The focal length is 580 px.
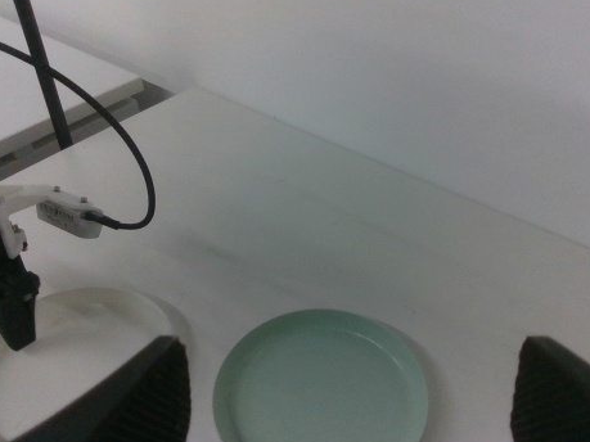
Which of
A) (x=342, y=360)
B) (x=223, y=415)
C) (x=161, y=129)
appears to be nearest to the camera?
(x=223, y=415)

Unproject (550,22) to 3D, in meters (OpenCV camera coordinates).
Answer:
(0.256, -0.199, 0.573)

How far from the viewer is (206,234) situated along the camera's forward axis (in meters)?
0.692

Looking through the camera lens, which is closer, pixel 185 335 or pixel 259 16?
pixel 185 335

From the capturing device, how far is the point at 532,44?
59.6cm

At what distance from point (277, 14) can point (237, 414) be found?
540 millimetres

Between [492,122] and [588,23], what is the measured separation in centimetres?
15.2

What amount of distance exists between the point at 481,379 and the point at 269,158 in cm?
42.2

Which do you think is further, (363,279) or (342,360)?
(363,279)

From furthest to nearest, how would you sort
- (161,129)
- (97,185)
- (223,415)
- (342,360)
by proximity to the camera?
(161,129) → (97,185) → (342,360) → (223,415)

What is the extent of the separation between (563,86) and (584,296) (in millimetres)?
224

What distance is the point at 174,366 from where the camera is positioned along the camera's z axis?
4.06 inches

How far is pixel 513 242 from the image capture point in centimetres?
68.0

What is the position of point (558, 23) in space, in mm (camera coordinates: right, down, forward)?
(262, -196, 568)

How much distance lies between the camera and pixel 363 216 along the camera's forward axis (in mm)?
721

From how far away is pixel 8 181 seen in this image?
788 millimetres

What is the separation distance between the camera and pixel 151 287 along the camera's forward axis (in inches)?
24.80

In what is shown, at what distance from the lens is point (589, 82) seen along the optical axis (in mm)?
578

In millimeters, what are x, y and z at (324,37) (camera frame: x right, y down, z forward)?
(39, -242, 768)

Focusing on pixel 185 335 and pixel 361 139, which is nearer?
pixel 185 335

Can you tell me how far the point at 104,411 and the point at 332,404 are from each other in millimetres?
454

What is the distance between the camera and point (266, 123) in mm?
893

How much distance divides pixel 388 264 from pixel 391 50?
0.265 meters
